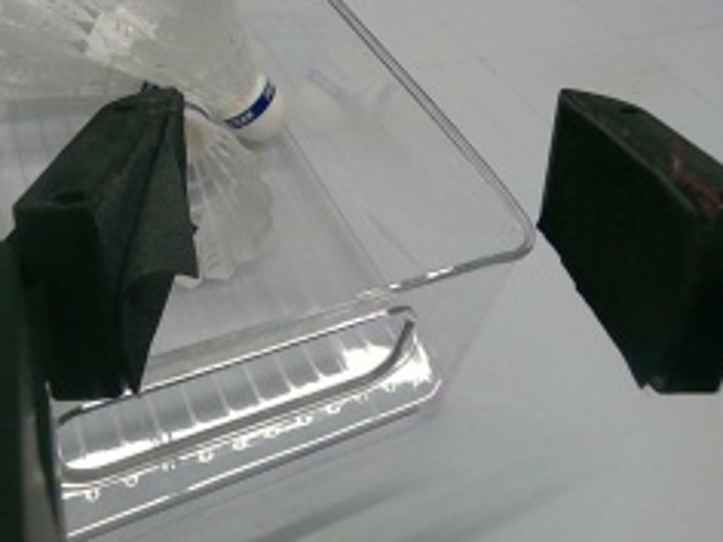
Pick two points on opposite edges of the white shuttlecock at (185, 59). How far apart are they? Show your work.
Physical size ≈ 4.5 cm
Edge pixels: (142, 78), (244, 35)
Size in the image = √((244 − 142)² + (78 − 35)²) = 111 px
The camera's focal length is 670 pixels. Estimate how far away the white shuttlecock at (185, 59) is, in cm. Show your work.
Distance = focal length × physical size / size in the image = 670 × 4.5 / 111 = 27.2 cm
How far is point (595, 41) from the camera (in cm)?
42.9
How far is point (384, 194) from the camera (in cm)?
24.9
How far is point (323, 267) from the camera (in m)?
0.250
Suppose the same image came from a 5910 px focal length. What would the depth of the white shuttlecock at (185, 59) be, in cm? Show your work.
Distance = focal length × physical size / size in the image = 5910 × 4.5 / 111 = 239.6 cm
